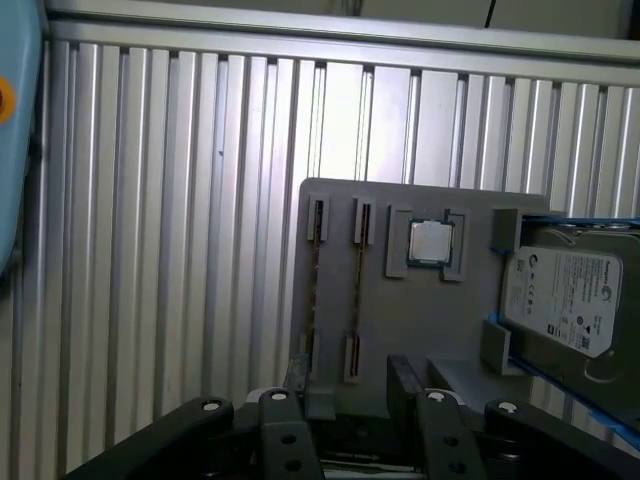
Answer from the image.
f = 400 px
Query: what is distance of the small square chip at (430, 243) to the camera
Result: approximately 12.2 inches
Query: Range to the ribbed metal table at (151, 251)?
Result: approximately 12.7 inches
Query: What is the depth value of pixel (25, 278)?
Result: approximately 12.6 inches
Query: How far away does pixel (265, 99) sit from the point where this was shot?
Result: approximately 12.5 inches
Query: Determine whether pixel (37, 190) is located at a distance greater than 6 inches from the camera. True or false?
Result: true
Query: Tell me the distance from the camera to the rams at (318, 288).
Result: approximately 12.7 inches
